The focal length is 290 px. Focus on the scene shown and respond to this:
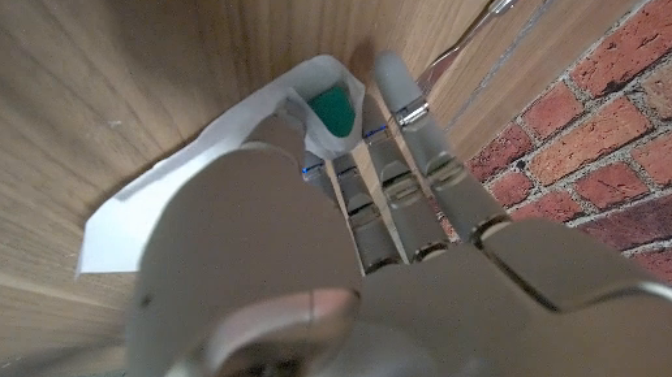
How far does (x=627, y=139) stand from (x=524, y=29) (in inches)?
12.63

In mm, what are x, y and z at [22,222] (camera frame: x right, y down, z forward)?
(-121, 12, 117)

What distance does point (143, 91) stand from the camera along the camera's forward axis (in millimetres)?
100

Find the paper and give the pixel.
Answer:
(185,172)

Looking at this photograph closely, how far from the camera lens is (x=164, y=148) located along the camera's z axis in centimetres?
12.6

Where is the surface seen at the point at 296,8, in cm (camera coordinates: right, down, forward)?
(-1.4, -5.9, 10.5)

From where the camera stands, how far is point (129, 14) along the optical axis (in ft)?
0.264

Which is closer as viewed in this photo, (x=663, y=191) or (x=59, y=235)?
(x=59, y=235)

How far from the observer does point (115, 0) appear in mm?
76

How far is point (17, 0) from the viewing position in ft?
0.222

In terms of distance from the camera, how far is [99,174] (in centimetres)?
11.8

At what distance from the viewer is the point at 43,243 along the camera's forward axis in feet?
0.434

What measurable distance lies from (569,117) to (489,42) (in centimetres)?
35.5

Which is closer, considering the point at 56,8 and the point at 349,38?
the point at 56,8

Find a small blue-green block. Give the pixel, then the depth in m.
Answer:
(332, 109), 0.131 m

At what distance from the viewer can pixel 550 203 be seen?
532 millimetres

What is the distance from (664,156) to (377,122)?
48.6cm

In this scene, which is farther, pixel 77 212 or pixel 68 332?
pixel 68 332

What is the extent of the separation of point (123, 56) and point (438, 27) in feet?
0.491
